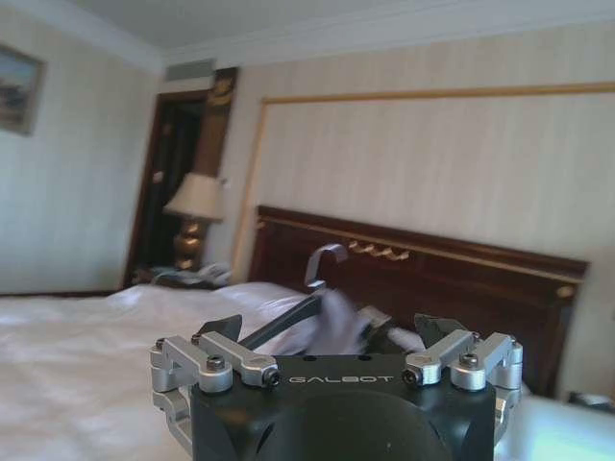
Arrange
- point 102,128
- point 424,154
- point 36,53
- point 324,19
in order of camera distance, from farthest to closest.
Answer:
point 102,128 > point 36,53 > point 324,19 > point 424,154

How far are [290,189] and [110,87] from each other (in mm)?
2157

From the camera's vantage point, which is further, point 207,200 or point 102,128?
point 102,128

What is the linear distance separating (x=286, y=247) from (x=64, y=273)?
2.276 meters

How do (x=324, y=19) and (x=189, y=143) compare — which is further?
(x=189, y=143)

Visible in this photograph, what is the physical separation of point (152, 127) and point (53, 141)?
893mm

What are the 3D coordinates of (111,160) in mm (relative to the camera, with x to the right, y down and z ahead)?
(-1880, -709, 3599)

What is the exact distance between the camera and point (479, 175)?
1940 mm

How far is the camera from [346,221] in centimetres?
230.9

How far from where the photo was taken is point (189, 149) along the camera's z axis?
3.937 meters

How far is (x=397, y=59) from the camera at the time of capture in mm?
2284

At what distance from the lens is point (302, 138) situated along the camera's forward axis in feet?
8.688

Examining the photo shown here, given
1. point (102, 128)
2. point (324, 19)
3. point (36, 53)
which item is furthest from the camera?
point (102, 128)

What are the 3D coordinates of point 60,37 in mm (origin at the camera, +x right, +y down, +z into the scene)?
(-2049, -1626, 3097)

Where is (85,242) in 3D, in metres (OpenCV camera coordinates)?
(-2.098, 0.070, 3.530)

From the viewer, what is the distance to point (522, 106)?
1856 millimetres

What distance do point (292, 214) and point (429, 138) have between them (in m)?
0.982

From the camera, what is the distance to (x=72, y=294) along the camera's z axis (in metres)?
3.515

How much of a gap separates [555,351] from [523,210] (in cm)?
65.2

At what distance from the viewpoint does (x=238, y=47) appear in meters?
3.132

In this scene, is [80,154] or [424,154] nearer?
[424,154]

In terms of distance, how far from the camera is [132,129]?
12.126ft

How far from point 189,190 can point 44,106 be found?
153.0 cm
